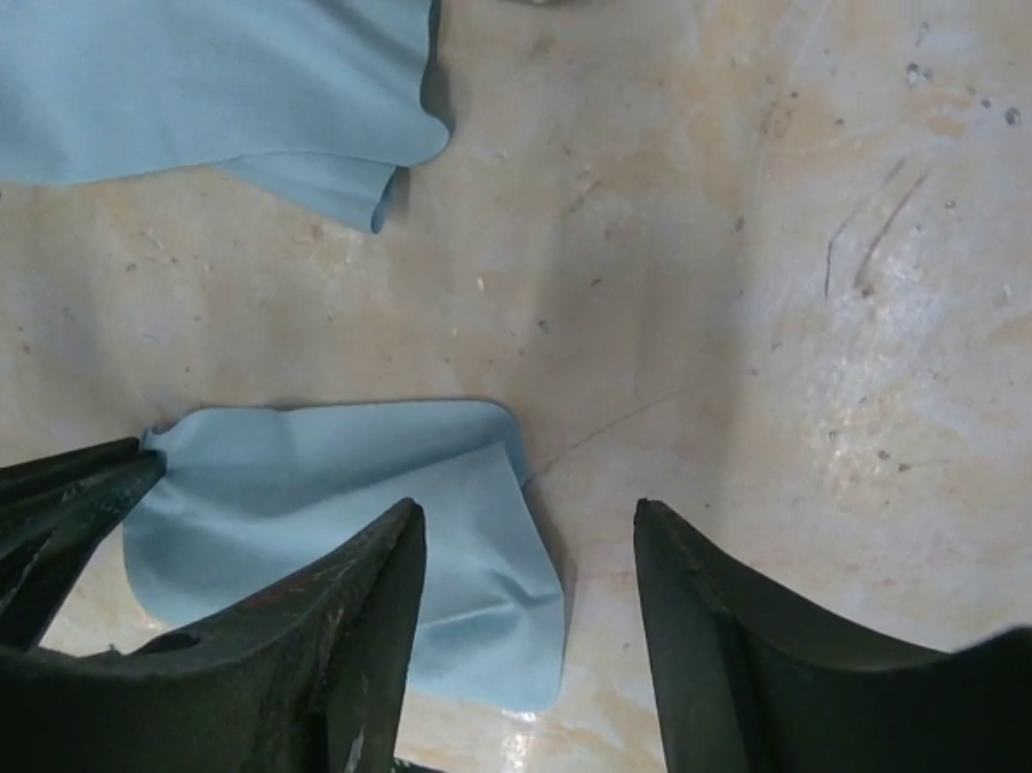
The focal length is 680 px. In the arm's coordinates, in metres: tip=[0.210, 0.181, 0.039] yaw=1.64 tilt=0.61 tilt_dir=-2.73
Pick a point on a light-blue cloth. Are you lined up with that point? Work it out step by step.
Light-blue cloth: pixel (264, 490)
Going straight down, the gripper lands at: (561, 464)
Error right in the image ≈ -0.088 m
Error up in the image ≈ -0.017 m
Image right, in the arm's axes = (cos(yaw), sin(yaw)) = (cos(1.64), sin(1.64)) = (-0.069, 0.998)
Image up, in the arm's axes = (-sin(yaw), cos(yaw)) = (-0.998, -0.069)
Move = error right × image right + error up × image up = -0.088 × (-0.069, 0.998) + (-0.017) × (-0.998, -0.069) = (0.023, -0.087) m
Goal = tip + move = (0.210, 0.181) + (0.023, -0.087) = (0.233, 0.094) m
Distance to move = √(0.023² + (-0.087)²) = 0.090 m
Lined up (within 0.02 m)? 0.090 ≥ 0.02, so no
